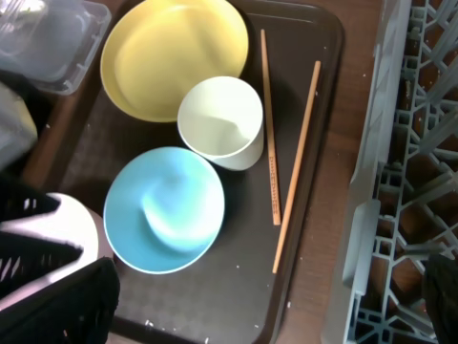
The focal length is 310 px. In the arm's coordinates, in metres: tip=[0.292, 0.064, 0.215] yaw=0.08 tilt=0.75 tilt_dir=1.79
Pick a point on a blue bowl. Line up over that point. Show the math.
Blue bowl: pixel (164, 208)
Going straight down, the gripper lands at: (292, 275)
Error right in the image ≈ -0.138 m
Error up in the image ≈ 0.066 m
Image right, in the arm's axes = (cos(yaw), sin(yaw)) = (cos(0.08), sin(0.08)) = (0.997, 0.080)
Image up, in the arm's axes = (-sin(yaw), cos(yaw)) = (-0.080, 0.997)
Move = error right × image right + error up × image up = -0.138 × (0.997, 0.080) + 0.066 × (-0.080, 0.997) = (-0.143, 0.055) m
Goal = tip + move = (0.292, 0.064) + (-0.143, 0.055) = (0.149, 0.119) m
Distance to move = √((-0.143)² + 0.055²) = 0.153 m
Lined up already (within 0.02 m)? 0.153 ≥ 0.02, so no
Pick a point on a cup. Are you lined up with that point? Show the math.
Cup: pixel (221, 106)
Going straight down, the gripper lands at: (292, 275)
Error right in the image ≈ -0.067 m
Error up in the image ≈ 0.162 m
Image right, in the arm's axes = (cos(yaw), sin(yaw)) = (cos(0.08), sin(0.08)) = (0.997, 0.080)
Image up, in the arm's axes = (-sin(yaw), cos(yaw)) = (-0.080, 0.997)
Move = error right × image right + error up × image up = -0.067 × (0.997, 0.080) + 0.162 × (-0.080, 0.997) = (-0.080, 0.156) m
Goal = tip + move = (0.292, 0.064) + (-0.080, 0.156) = (0.212, 0.220) m
Distance to move = √((-0.080)² + 0.156²) = 0.175 m
Lined up (within 0.02 m)? 0.175 ≥ 0.02, so no
